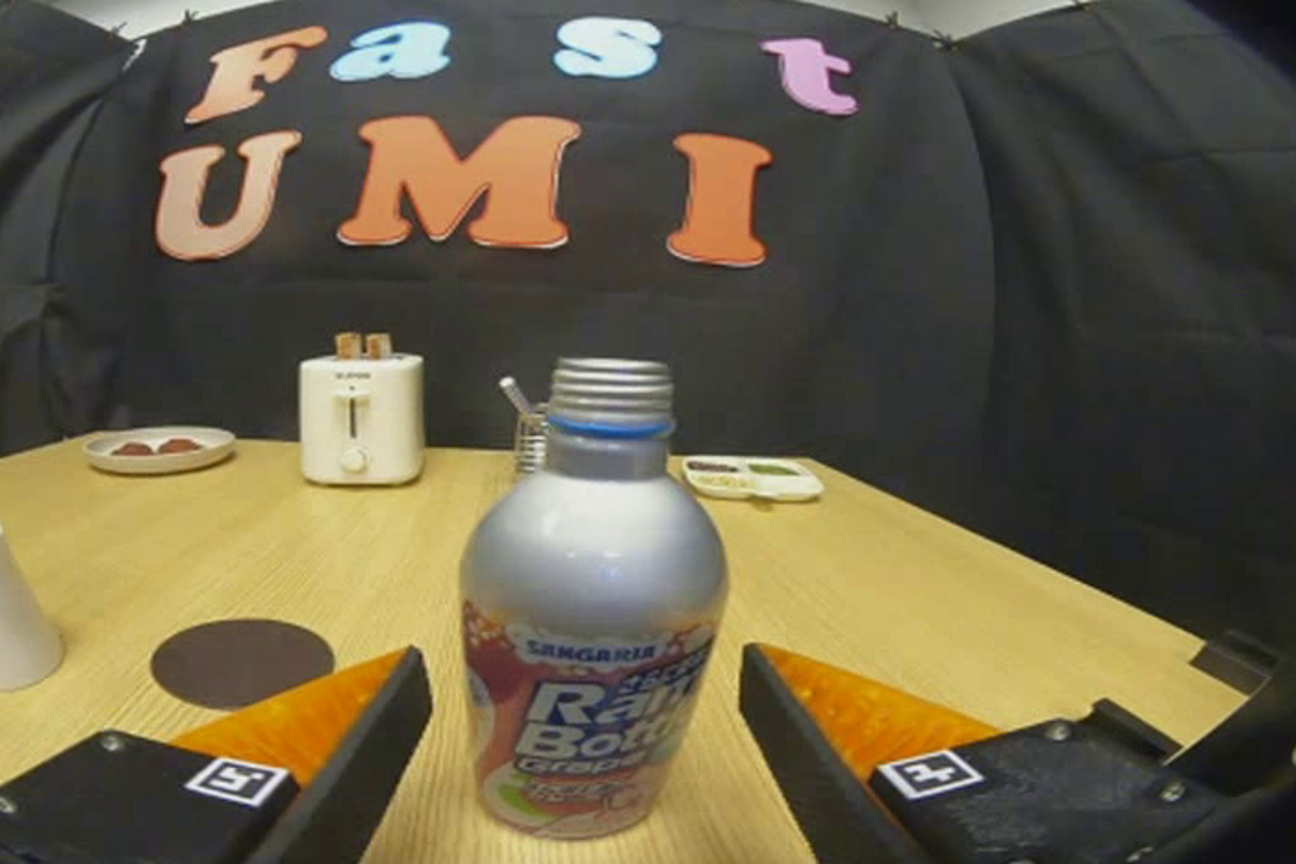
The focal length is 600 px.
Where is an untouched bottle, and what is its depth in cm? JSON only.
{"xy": [594, 571], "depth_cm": 14.2}
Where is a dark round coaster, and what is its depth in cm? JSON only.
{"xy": [230, 660], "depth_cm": 27.2}
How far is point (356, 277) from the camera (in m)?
0.96
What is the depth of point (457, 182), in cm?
93.6
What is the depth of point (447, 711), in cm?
26.4
